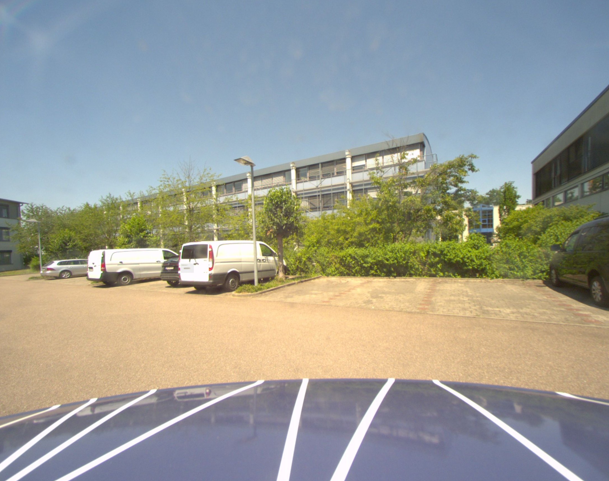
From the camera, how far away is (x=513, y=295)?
725cm

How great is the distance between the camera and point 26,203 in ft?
124

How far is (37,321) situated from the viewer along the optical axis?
6.86 m

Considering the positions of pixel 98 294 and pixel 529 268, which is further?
pixel 98 294

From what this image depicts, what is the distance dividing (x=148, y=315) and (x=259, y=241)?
10.8 m

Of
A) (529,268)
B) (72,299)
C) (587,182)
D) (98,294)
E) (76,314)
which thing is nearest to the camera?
(76,314)

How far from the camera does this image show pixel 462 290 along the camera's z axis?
27.0 feet

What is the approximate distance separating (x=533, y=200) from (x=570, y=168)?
30.7 ft

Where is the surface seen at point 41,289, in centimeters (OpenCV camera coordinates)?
(-1469, 275, 1412)

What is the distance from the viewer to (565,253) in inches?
264

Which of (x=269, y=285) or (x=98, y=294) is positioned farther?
(x=98, y=294)

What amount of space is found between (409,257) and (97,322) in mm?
10275

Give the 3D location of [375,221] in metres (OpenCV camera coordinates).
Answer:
(3.42, -0.89, 12.17)

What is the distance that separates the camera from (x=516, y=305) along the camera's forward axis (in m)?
6.13

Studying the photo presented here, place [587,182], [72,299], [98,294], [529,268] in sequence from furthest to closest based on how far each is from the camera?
[587,182], [98,294], [72,299], [529,268]

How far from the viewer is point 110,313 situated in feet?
24.5

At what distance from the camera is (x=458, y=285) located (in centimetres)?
897

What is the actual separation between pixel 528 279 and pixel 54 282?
26391mm

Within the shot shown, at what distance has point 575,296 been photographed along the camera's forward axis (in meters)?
6.76

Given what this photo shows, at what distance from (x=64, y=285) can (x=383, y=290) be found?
18930 millimetres

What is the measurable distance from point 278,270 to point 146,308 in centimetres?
456

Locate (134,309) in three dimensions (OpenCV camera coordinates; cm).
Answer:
(-523, 213, 775)
